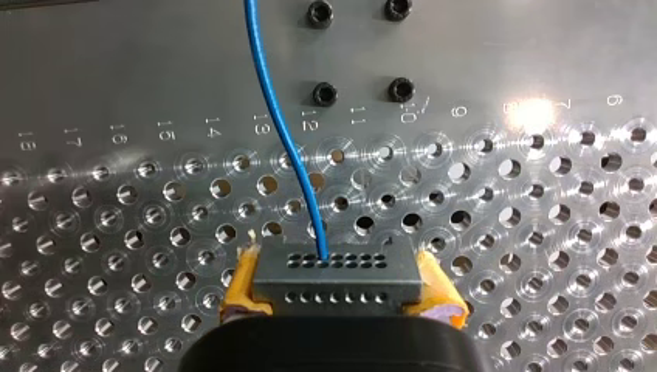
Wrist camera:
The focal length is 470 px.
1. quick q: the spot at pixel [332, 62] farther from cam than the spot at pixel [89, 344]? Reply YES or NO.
NO
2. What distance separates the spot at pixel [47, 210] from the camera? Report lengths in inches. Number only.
8.0
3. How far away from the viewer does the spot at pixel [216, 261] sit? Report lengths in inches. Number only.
8.0
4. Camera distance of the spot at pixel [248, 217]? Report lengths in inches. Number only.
7.9
